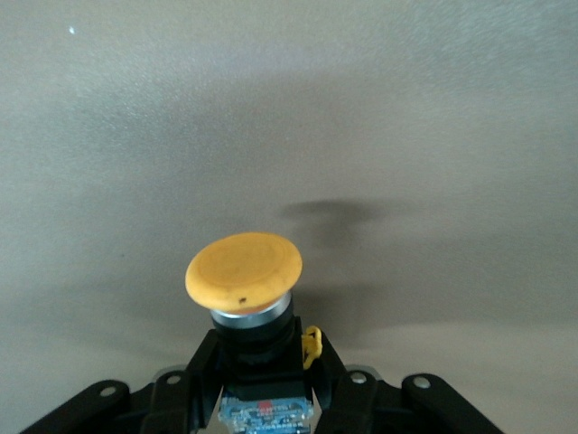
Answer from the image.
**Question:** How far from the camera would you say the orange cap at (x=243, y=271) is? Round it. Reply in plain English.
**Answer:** It's roughly 12 cm from the lens.

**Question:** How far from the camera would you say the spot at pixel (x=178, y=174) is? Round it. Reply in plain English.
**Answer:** It's roughly 16 cm from the lens.

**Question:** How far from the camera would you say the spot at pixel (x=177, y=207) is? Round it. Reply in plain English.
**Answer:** It's roughly 17 cm from the lens.

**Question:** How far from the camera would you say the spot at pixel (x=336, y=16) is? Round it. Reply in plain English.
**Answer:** It's roughly 13 cm from the lens.

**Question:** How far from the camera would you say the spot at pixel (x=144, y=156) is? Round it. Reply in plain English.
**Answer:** It's roughly 16 cm from the lens.

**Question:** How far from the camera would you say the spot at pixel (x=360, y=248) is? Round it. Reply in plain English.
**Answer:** It's roughly 16 cm from the lens.

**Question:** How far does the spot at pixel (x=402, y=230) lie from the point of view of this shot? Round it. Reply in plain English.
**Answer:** The depth is 15 cm.

